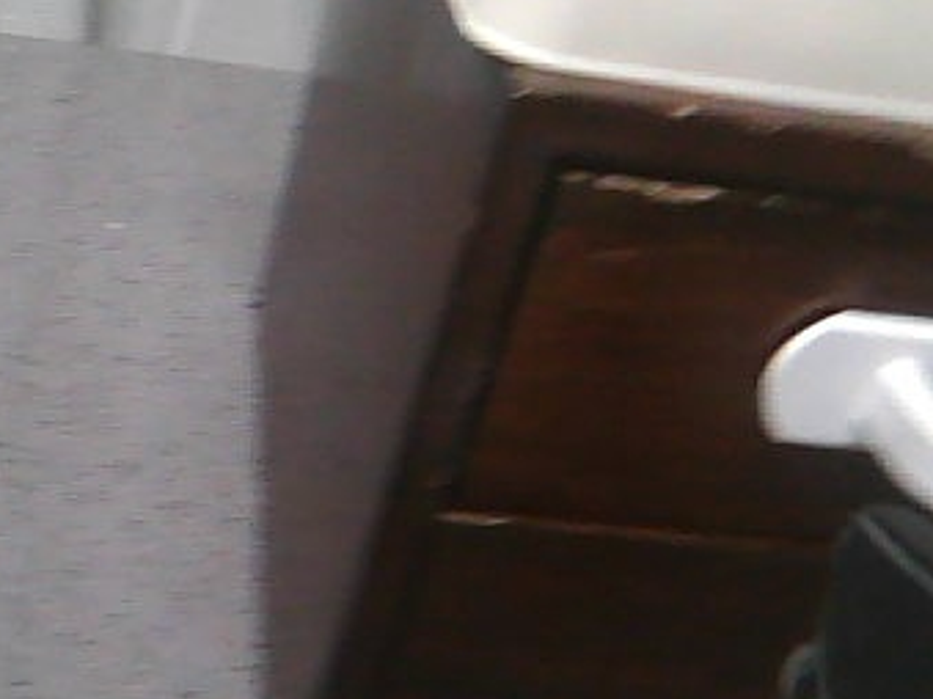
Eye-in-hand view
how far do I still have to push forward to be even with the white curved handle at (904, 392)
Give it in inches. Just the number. 5.5
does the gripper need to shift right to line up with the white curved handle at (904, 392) Yes
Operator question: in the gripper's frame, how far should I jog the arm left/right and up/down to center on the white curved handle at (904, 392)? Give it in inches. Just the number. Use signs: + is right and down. 4.3, 2.2
